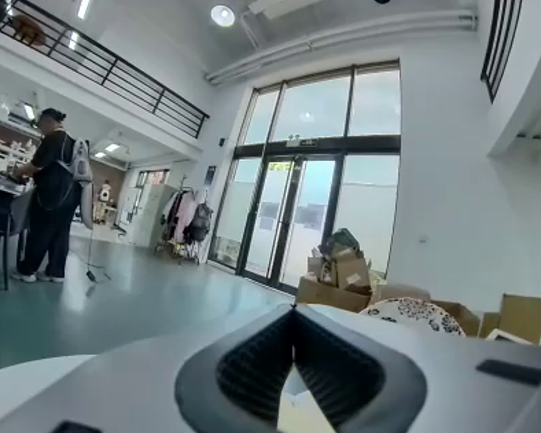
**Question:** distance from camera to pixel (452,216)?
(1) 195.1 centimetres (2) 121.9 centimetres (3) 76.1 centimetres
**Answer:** (1)

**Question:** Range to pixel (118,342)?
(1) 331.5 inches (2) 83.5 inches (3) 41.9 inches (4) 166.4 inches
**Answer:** (3)

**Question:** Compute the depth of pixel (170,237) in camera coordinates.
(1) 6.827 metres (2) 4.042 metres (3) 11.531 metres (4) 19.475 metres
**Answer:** (2)

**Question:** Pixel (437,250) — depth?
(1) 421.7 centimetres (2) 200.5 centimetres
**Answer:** (2)

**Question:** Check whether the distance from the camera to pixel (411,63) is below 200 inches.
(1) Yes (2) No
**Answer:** (1)

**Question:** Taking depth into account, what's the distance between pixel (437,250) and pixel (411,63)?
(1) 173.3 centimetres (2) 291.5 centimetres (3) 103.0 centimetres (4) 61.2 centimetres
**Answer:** (2)

